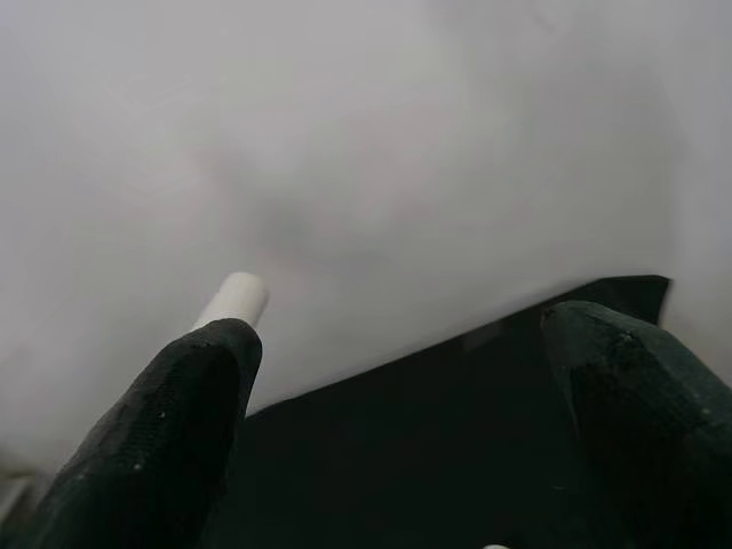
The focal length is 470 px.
How far is the spot at (x=598, y=329) located from the spot at (x=197, y=422), in centimetres? No need to be exact.
~7 centimeters
Give the depth of the spot at (x=609, y=456) relative to the camera. (Unit: centimetres) No need to be exact.
~7 centimeters
the depth at the spot at (x=190, y=400), in centimetres? No need to be exact.
~7 centimeters
The spot at (x=666, y=430) — depth, in centimetres? No need to be exact.
~6 centimeters
Let me know the depth of the spot at (x=598, y=329). (Unit: centimetres) No need to be exact.
~8 centimeters
From where this photo was taken, how far away is the spot at (x=166, y=361), in centimetres? No need to be exact.
~7 centimeters
Please report the distance between the lens and the spot at (x=596, y=443). (Unit: centimetres) No need to be exact.
~7 centimeters
